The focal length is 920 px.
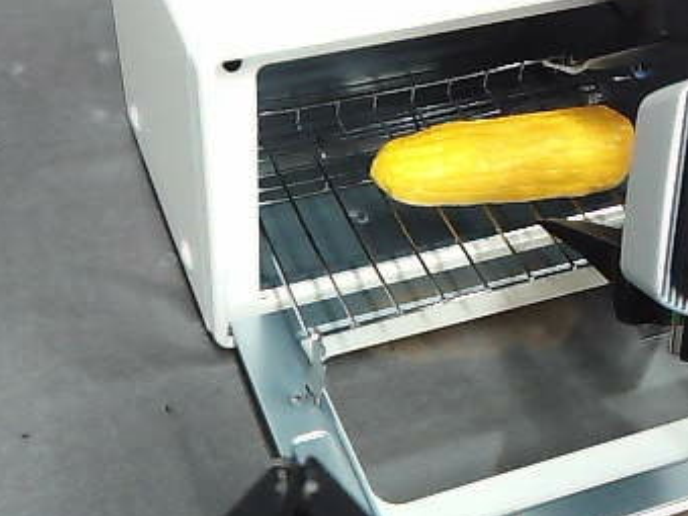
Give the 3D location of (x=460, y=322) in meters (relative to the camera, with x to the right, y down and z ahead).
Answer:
(0.066, 0.037, 0.524)

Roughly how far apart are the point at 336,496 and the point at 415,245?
1.247ft

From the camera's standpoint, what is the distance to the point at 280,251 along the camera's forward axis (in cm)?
49.6

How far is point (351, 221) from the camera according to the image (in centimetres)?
49.7

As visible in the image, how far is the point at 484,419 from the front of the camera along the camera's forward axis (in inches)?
18.79

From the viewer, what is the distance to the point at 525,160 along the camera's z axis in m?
0.437

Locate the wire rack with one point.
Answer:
[340,211]

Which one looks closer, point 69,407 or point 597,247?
point 597,247

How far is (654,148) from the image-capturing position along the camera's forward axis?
0.994 ft

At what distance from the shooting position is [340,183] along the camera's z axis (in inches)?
21.40

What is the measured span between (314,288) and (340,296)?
18mm

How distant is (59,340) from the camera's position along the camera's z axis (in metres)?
0.498

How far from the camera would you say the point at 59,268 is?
0.537 m

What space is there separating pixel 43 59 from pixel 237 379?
0.334 metres

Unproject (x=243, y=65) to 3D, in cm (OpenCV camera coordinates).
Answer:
(-3.8, -7.4, 35.4)

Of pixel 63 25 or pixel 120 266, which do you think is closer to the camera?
pixel 120 266

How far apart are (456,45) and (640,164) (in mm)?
269

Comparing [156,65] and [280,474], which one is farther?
[156,65]
